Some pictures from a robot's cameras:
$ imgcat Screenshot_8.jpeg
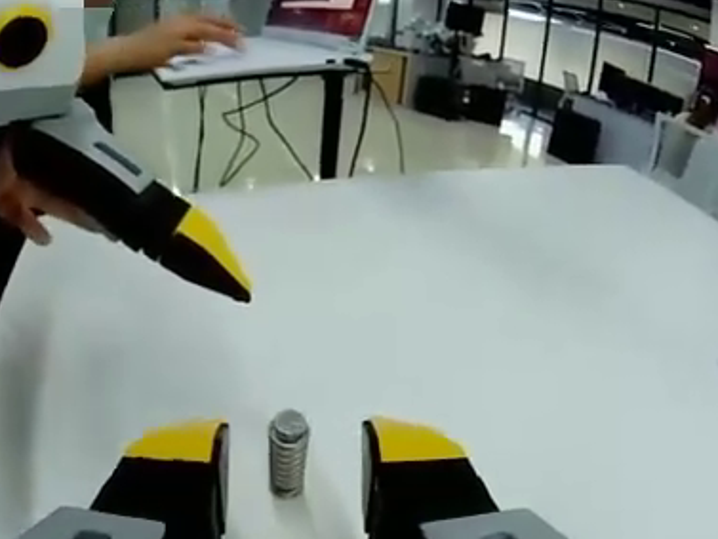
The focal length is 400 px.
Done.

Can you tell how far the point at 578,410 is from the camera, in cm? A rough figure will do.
23cm.
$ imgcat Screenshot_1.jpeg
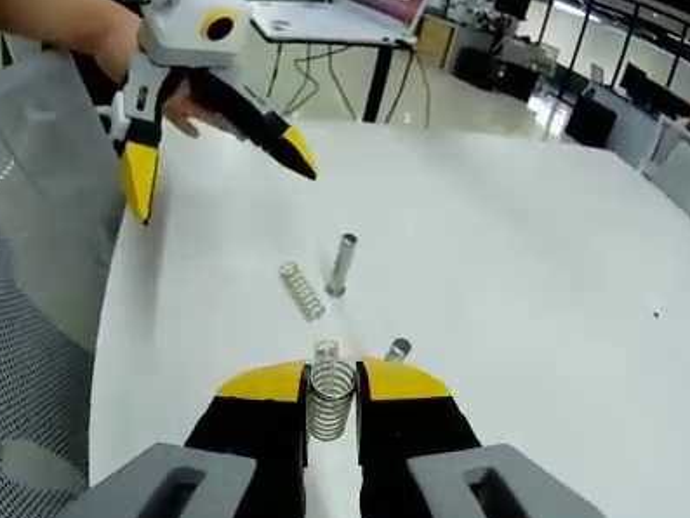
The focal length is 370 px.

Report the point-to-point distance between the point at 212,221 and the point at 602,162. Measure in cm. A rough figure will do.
97cm.
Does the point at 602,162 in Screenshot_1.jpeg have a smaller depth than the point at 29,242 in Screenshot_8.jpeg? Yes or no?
No.
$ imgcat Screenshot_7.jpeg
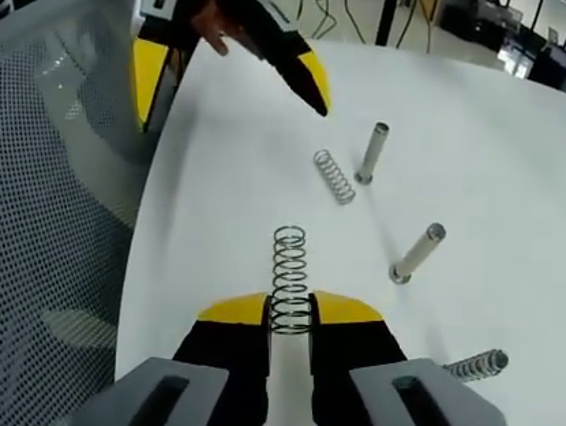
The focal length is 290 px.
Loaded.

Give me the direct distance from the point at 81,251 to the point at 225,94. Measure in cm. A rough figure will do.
24cm.
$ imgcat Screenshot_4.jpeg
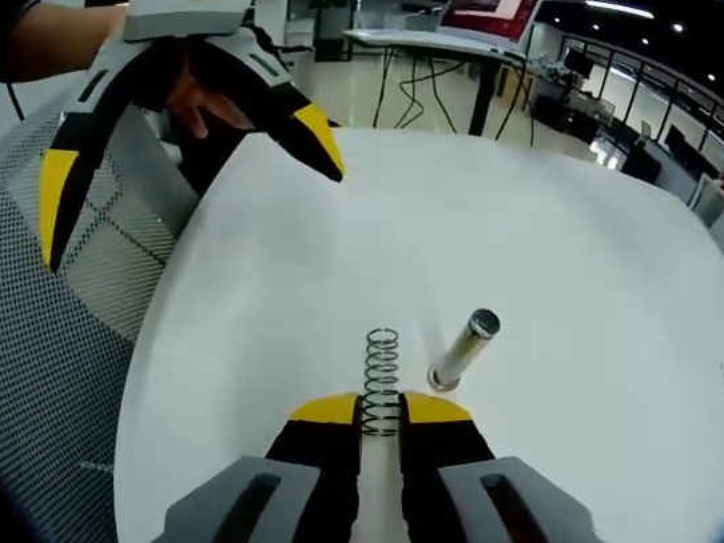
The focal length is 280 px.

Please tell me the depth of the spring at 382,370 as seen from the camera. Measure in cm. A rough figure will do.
14cm.
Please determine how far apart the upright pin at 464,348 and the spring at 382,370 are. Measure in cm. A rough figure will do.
5cm.
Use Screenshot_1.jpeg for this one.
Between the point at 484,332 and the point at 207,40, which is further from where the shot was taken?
The point at 484,332.
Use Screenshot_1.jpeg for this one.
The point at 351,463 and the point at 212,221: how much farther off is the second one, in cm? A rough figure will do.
14cm.
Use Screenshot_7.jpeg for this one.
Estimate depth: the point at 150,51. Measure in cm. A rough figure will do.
13cm.
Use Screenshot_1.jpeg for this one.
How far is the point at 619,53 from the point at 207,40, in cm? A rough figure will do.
560cm.
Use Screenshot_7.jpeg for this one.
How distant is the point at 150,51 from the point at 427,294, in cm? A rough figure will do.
24cm.
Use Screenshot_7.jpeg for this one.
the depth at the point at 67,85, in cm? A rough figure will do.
18cm.
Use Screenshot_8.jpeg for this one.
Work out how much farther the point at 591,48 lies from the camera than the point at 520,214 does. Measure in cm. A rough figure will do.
349cm.
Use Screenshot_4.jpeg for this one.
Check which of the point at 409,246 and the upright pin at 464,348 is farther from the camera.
The point at 409,246.
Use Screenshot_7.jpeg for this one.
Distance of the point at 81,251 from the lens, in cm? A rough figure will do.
18cm.
